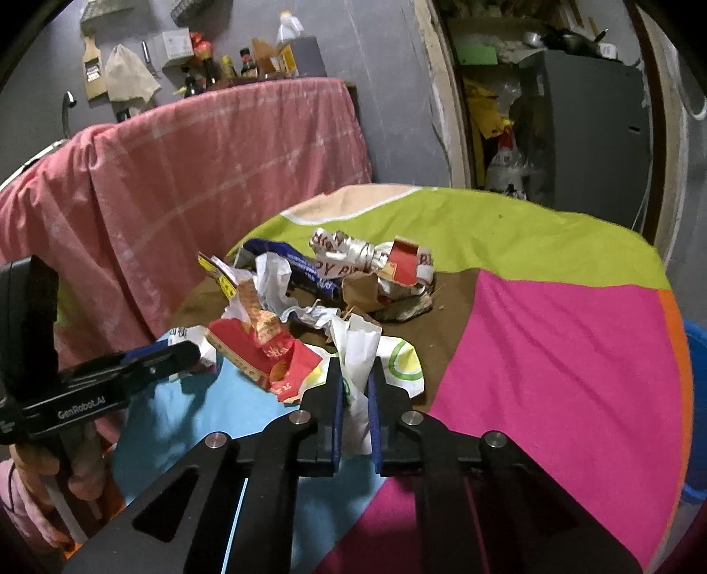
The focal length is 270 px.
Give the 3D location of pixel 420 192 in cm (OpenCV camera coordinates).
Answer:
(9.6, -14.0, 34.8)

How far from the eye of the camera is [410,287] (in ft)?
0.584

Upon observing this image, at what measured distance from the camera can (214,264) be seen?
8.04 inches

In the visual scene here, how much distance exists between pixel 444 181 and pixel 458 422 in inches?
27.14

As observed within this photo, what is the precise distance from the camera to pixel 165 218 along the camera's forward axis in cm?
26.5

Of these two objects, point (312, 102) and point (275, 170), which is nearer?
point (275, 170)

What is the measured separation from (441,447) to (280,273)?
0.145 m

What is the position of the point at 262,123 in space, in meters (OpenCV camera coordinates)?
(-0.137, -0.266, 0.348)

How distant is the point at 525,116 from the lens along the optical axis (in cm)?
96.6

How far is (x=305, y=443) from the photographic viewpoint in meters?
0.071

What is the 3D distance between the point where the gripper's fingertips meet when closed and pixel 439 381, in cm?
4.9

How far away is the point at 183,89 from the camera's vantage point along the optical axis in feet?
1.847

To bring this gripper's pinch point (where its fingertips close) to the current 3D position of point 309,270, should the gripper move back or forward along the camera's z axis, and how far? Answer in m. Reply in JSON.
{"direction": "forward", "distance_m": 0.071}

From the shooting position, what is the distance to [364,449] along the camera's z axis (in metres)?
0.100

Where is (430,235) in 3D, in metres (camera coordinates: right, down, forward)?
(0.081, -0.060, 0.265)

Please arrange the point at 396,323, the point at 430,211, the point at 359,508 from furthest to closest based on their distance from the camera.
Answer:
the point at 430,211
the point at 396,323
the point at 359,508

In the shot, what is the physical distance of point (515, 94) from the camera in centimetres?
104.4

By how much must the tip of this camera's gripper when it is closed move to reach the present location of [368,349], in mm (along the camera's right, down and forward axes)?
(7, -13, -12)

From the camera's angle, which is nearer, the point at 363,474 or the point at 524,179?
the point at 363,474

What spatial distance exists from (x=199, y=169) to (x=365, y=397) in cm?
33.8

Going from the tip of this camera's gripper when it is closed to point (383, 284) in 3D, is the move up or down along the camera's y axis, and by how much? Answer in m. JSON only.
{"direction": "up", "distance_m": 0.043}

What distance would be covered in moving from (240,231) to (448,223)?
11.23 inches

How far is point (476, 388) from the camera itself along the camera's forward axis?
12.6cm

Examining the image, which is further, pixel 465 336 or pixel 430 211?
pixel 430 211

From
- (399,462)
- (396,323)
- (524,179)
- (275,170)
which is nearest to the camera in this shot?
(399,462)

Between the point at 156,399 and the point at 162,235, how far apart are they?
7.47 inches

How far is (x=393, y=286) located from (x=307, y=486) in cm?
12.8
